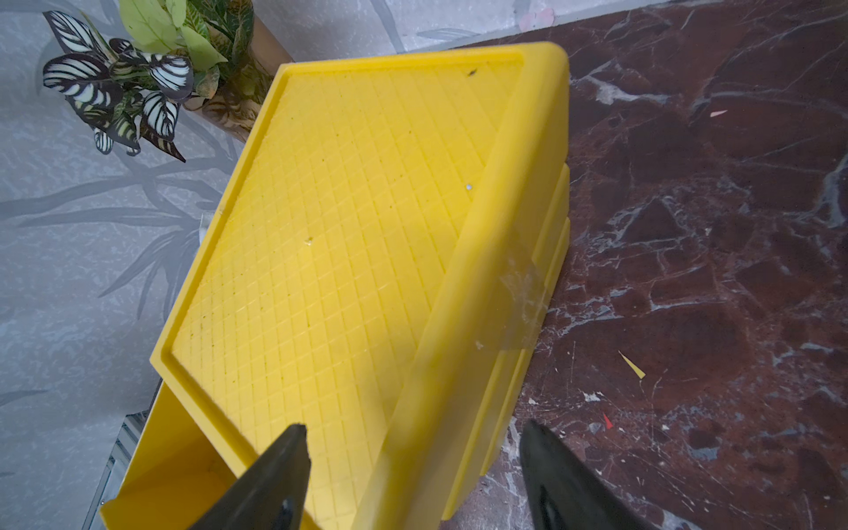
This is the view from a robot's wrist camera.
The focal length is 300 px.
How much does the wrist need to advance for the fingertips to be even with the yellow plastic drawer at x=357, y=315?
Still 4.3 cm.
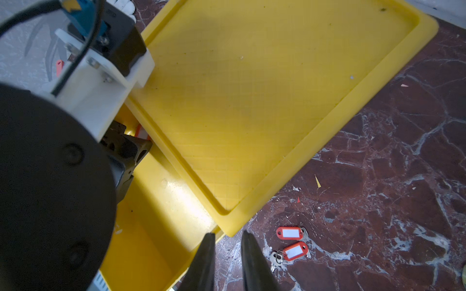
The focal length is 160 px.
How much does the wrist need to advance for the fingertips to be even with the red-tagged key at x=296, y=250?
Still 13.6 cm.
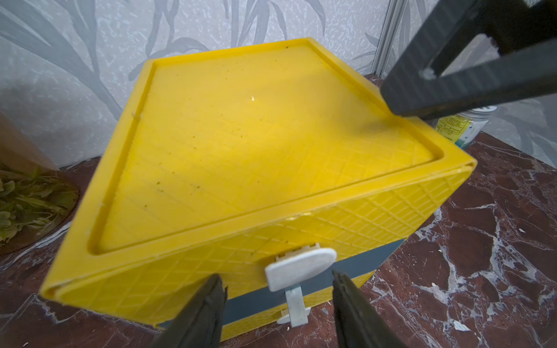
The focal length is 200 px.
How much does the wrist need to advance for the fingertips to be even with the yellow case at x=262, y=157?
Still 3.8 cm.
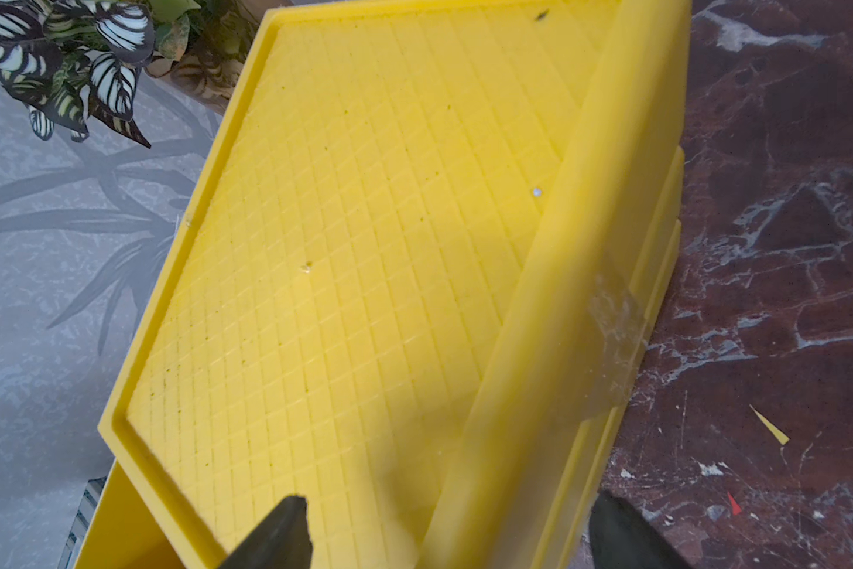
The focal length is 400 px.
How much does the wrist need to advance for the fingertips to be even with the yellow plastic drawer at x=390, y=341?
Still 3.5 cm.
